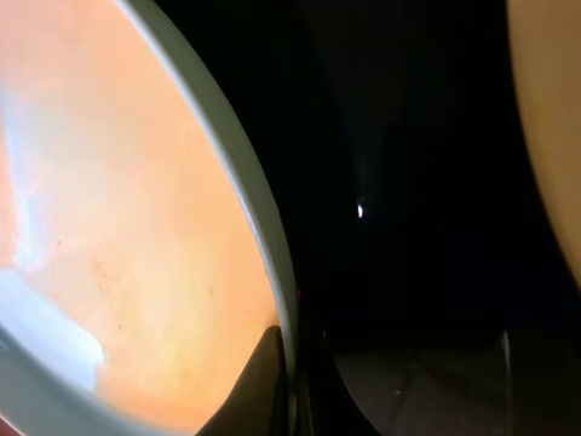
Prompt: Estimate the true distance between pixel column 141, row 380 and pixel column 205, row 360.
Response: Approximately 4.0 cm

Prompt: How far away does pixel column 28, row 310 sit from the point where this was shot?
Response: Approximately 16.7 cm

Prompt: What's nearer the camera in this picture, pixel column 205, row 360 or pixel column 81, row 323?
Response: Pixel column 205, row 360

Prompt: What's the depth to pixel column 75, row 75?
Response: Approximately 10.9 cm

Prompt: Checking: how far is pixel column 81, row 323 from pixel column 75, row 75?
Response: Approximately 9.8 cm

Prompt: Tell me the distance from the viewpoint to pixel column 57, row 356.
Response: Approximately 16.9 cm

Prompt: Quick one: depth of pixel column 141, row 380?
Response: Approximately 15.2 cm

